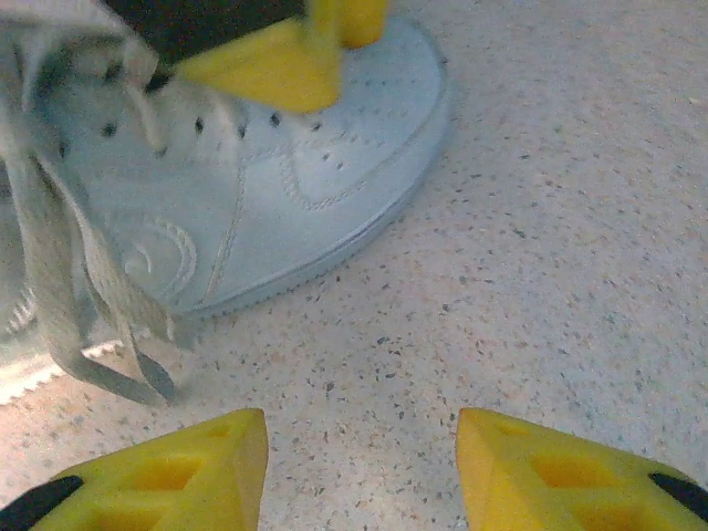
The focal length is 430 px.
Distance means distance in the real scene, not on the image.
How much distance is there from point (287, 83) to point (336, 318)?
0.12m

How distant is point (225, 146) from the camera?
5.21 inches

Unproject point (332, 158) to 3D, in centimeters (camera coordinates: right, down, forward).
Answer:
(-0.8, -4.0, 15.6)

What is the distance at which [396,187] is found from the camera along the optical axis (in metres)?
0.18

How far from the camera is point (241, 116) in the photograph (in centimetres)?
13.3

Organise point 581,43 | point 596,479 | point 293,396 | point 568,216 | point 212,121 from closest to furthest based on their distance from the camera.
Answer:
point 596,479
point 212,121
point 293,396
point 568,216
point 581,43

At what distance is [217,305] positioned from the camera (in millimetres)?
161

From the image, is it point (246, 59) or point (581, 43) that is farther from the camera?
point (581, 43)

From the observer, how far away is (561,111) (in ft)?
0.85

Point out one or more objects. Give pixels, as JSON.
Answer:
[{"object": "lace", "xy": [61, 266]}]

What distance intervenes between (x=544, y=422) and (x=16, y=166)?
0.22m

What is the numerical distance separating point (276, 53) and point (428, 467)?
0.17m

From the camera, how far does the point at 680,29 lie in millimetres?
302

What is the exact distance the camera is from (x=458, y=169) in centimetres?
23.3

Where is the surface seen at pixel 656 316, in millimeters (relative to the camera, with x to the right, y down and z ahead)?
(168, 26, 239)

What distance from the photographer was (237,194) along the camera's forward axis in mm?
141

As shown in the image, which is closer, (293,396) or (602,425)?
(293,396)

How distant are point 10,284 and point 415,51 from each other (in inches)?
6.34
